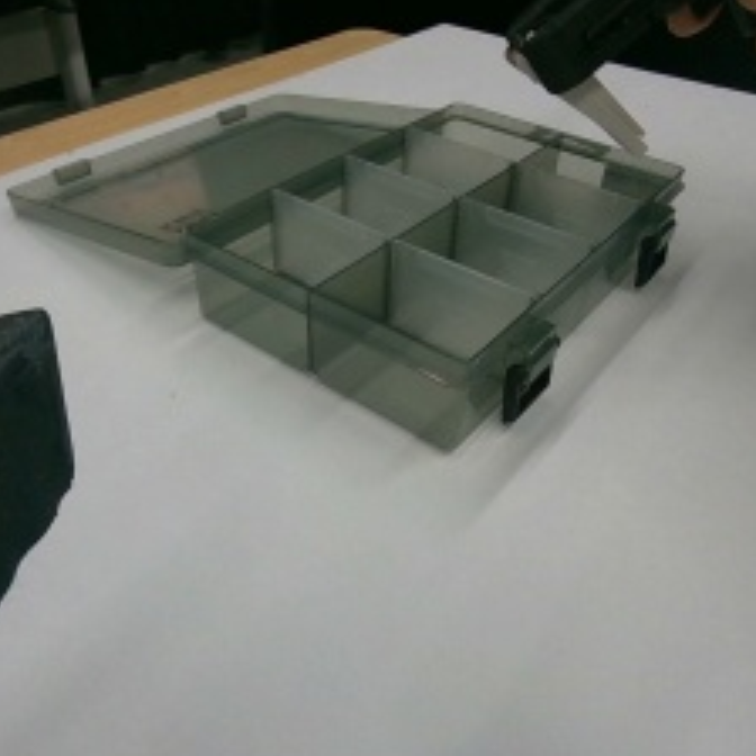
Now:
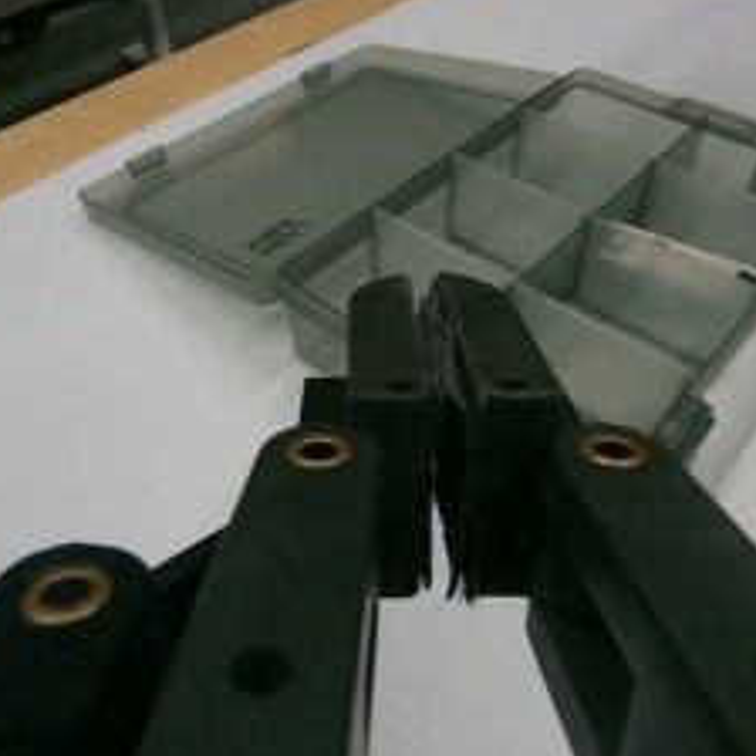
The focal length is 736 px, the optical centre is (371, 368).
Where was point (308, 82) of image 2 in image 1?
[224, 120]
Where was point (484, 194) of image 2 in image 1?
[372, 187]
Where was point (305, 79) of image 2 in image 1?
[221, 117]
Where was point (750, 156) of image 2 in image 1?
[598, 168]
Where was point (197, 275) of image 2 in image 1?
[114, 256]
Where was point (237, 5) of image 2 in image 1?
hidden
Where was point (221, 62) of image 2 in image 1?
[146, 111]
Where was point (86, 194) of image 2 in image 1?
[13, 191]
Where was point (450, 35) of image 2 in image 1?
[354, 93]
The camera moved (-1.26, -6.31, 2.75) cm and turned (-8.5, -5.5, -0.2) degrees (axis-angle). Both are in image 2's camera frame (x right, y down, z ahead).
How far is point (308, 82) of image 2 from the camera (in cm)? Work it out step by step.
Same point in image 1: (224, 120)
Lens distortion: small
With the camera's turn undone = (224, 120) rotated by (8.5, 5.5, 0.2) degrees = (291, -5)
Disparity in y = -5 - 82 = -87 px
Pixels from centre = -5 - 368 = -373 px
Depth = (focal length · move down - pixels from centre · move ahead) / disparity = (736 · (-6.31) - (-373) · 2.75) / (-87) = (-4644.16 - (-1025.75)) / (-87) = -3618.41 / (-87) = 41.6 cm
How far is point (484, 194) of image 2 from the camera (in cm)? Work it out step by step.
Same point in image 1: (372, 187)
Lens distortion: small
With the camera's turn undone = (372, 187) rotated by (8.5, 5.5, 0.2) degrees = (446, 65)
Disparity in y = 65 - 194 = -129 px
Pixels from centre = 65 - 368 = -303 px
Depth = (focal length · move down - pixels from centre · move ahead) / disparity = (736 · (-6.31) - (-303) · 2.75) / (-129) = (-4644.16 - (-833.25)) / (-129) = -3810.91 / (-129) = 29.5 cm
